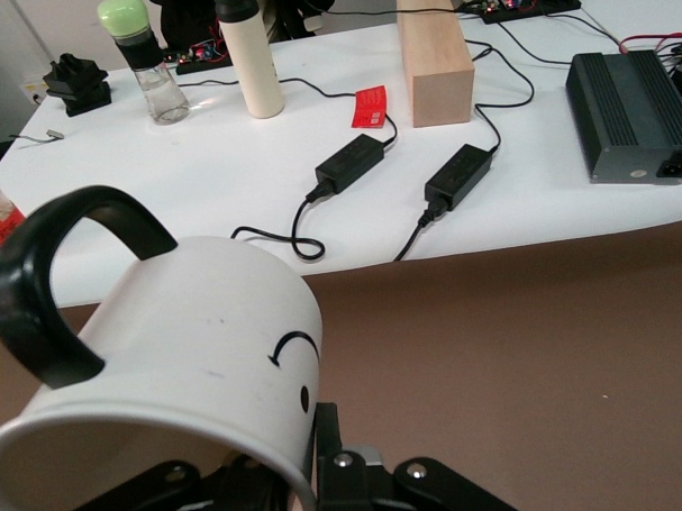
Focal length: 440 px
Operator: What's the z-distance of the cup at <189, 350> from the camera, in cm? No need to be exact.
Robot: It's 12 centimetres away.
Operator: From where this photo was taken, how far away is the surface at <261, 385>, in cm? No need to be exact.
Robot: Depth: 13 centimetres.
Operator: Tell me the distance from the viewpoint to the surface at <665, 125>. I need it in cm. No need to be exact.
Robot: I'd say 58 centimetres.
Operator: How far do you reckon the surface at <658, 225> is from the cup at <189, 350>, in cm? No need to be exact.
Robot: roughly 62 centimetres
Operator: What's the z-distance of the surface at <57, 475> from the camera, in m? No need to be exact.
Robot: I'd estimate 0.14 metres.
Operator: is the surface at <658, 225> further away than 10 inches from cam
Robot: yep
